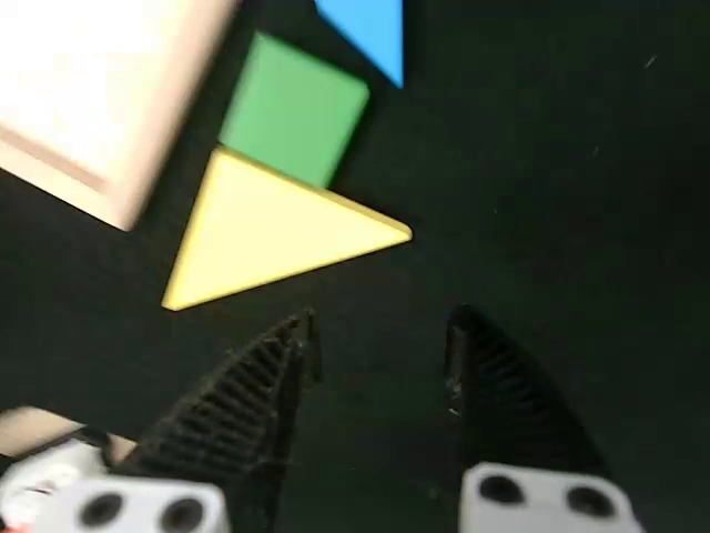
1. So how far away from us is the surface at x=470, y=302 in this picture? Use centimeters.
Looks like 18.7 centimeters.
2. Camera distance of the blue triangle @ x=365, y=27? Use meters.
It's roughly 0.140 meters from the lens.
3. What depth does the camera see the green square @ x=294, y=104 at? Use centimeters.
It's about 14.9 centimeters away.
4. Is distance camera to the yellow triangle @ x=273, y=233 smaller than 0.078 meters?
No.
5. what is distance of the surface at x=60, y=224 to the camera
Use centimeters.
The depth is 18.0 centimeters.
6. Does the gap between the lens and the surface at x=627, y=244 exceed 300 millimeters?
No.
